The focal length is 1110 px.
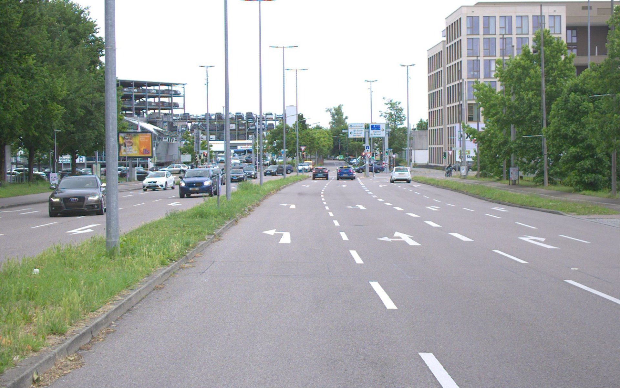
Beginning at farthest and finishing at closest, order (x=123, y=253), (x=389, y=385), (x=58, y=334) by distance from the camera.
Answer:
(x=123, y=253) > (x=58, y=334) > (x=389, y=385)

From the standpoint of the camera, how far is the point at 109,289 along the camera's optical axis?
11.8 metres

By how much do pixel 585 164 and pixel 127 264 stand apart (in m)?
47.9

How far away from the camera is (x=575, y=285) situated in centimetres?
1563

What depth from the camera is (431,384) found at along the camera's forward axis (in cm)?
817

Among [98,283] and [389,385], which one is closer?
[389,385]

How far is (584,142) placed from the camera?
6085cm

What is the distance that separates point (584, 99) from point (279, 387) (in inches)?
2145

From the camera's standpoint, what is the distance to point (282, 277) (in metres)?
15.9

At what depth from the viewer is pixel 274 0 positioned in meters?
70.6

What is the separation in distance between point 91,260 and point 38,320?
527 cm

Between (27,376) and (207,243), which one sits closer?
(27,376)

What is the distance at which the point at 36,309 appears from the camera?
10383 millimetres

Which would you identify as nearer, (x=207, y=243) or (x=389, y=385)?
(x=389, y=385)

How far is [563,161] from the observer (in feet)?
241

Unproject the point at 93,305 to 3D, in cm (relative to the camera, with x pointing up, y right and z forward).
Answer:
(-110, -206, 1067)

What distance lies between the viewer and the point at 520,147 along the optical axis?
2904 inches

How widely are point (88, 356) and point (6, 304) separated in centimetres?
176

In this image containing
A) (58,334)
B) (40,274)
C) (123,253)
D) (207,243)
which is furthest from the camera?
(207,243)

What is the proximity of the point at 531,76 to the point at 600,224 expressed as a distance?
40796 mm

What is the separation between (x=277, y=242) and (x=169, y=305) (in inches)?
425

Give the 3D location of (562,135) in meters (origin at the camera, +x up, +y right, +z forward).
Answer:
(2.98, 14.02, 61.05)

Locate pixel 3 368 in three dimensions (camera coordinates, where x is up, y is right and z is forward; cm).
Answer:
(-121, -207, 754)
